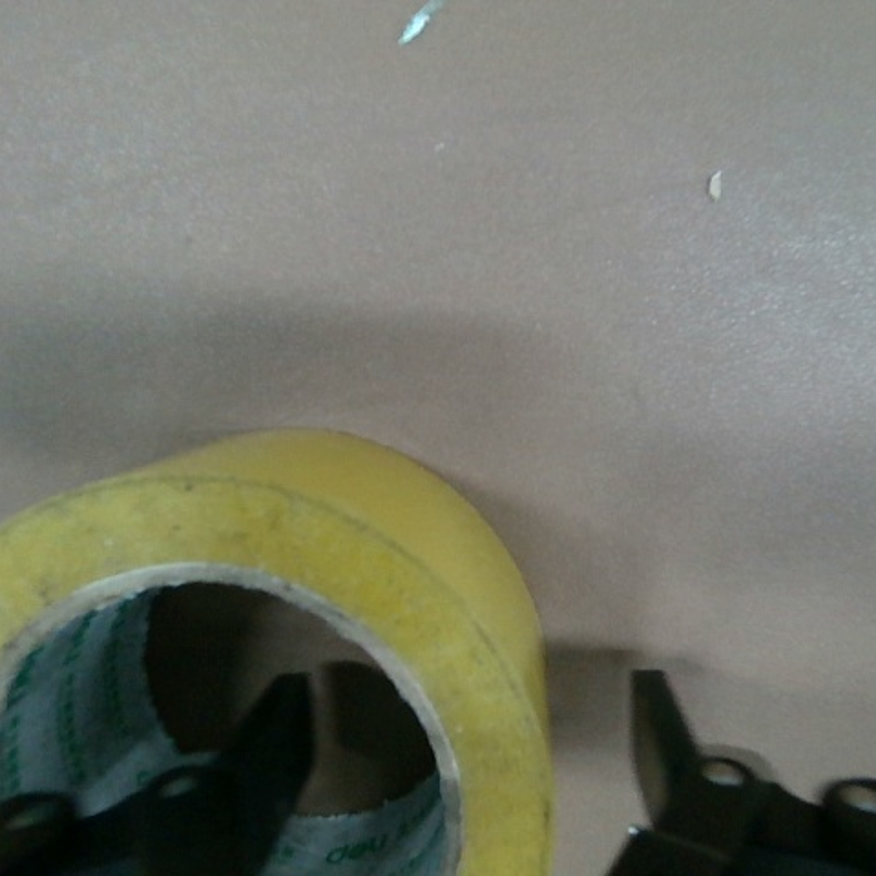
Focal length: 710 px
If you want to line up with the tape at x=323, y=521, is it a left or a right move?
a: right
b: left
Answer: b: left
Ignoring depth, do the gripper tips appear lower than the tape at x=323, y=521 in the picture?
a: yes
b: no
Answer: a: yes
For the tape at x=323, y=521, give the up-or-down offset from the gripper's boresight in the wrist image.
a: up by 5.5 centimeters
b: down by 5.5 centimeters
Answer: a: up by 5.5 centimeters
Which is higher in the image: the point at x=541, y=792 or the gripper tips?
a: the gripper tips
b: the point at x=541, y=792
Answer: a: the gripper tips
